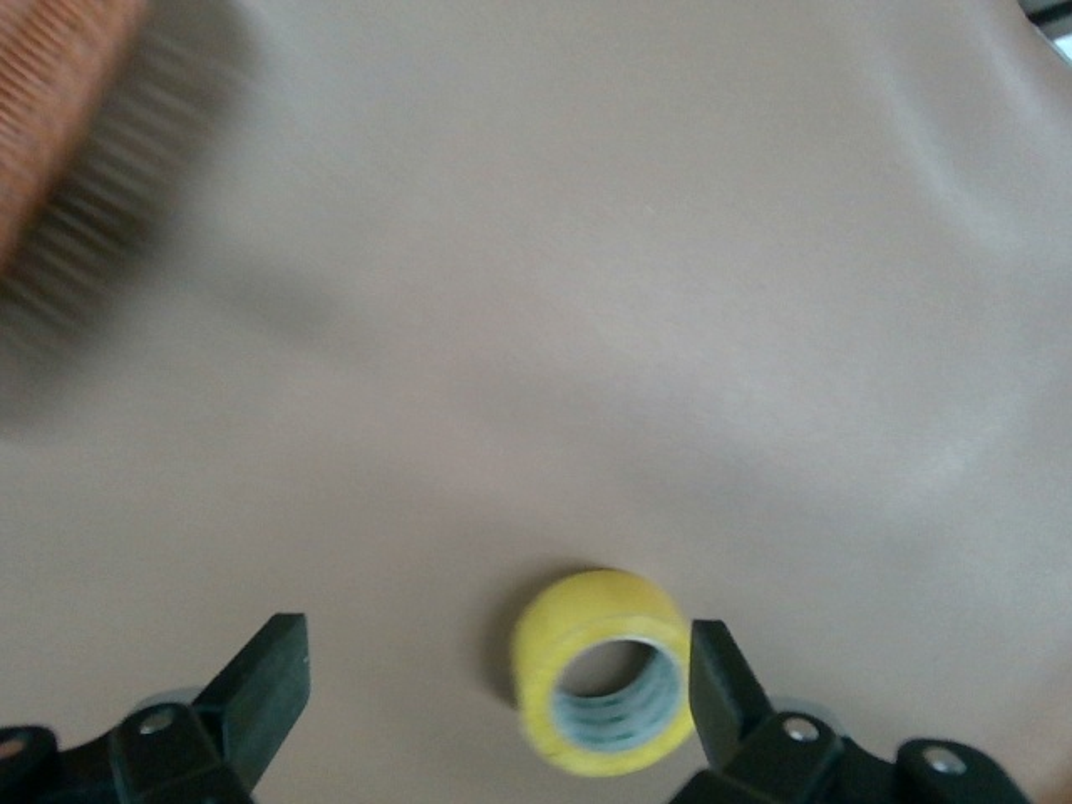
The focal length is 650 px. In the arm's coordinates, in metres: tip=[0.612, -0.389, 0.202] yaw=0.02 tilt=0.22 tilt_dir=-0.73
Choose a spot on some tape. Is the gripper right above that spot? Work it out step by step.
Tape: at (605, 736)
Spot straight below the gripper: (462, 436)
Error right in the image ≈ 0.073 m
Error up in the image ≈ -0.179 m
Image right, in the arm's axes = (cos(yaw), sin(yaw)) = (cos(0.02), sin(0.02)) = (1.000, 0.020)
Image up, in the arm's axes = (-sin(yaw), cos(yaw)) = (-0.020, 1.000)
Move = error right · image right + error up · image up = 0.073 · (1.000, 0.020) + (-0.179) · (-0.020, 1.000) = (0.077, -0.178) m
Goal = tip + move = (0.612, -0.389) + (0.077, -0.178) = (0.689, -0.567) m
Distance to move = √(0.077² + (-0.178)²) = 0.194 m
Lined up (within 0.02 m)? 0.194 ≥ 0.02, so no
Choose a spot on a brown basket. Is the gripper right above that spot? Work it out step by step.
Brown basket: at (61, 46)
Spot straight below the gripper: (462, 436)
Error right in the image ≈ -0.141 m
Error up in the image ≈ 0.176 m
Image right, in the arm's axes = (cos(yaw), sin(yaw)) = (cos(0.02), sin(0.02)) = (1.000, 0.020)
Image up, in the arm's axes = (-sin(yaw), cos(yaw)) = (-0.020, 1.000)
Move = error right · image right + error up · image up = -0.141 · (1.000, 0.020) + 0.176 · (-0.020, 1.000) = (-0.145, 0.173) m
Goal = tip + move = (0.612, -0.389) + (-0.145, 0.173) = (0.467, -0.216) m
Distance to move = √((-0.145)² + 0.173²) = 0.226 m
Lined up (within 0.02 m)? 0.226 ≥ 0.02, so no
